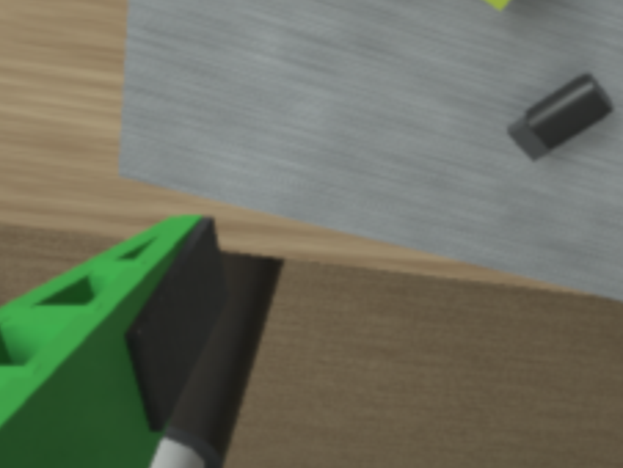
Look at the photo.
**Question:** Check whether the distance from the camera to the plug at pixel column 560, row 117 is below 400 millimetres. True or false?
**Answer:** true

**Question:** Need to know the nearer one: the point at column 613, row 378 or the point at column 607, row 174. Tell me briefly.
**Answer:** The point at column 607, row 174 is closest.

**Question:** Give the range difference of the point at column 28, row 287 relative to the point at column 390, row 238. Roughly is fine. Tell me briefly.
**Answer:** Roughly 1582 millimetres farther from the camera.

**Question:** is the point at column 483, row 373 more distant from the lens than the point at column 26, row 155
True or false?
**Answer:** true

